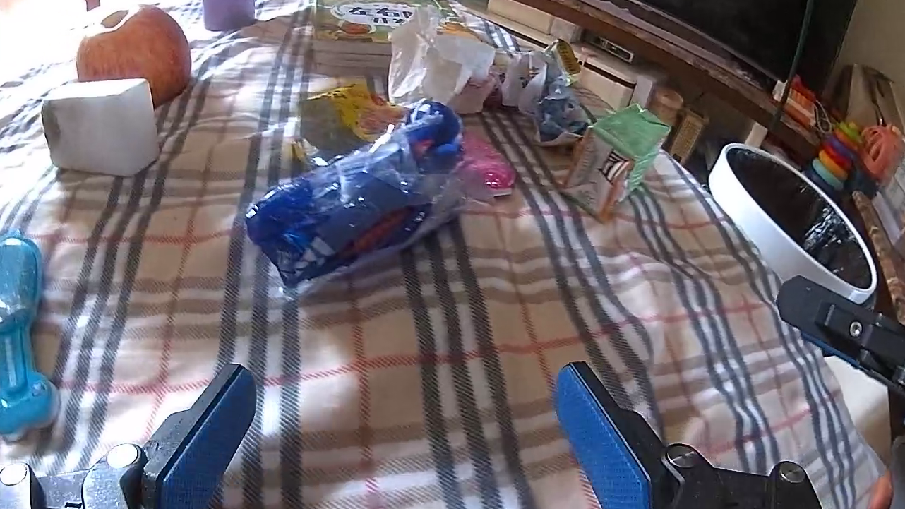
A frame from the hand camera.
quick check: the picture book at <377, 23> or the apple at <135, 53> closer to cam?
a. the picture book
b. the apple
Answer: b
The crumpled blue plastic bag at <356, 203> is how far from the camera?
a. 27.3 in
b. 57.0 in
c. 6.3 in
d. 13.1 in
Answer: c
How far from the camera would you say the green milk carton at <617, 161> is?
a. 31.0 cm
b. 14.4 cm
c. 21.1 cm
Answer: c
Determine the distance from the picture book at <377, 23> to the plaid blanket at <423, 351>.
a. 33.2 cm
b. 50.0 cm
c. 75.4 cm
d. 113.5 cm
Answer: a
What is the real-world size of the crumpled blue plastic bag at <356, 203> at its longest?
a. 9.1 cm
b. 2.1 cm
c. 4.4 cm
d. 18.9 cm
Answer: a
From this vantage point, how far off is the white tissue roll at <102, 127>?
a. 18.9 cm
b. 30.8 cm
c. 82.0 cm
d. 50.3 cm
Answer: a
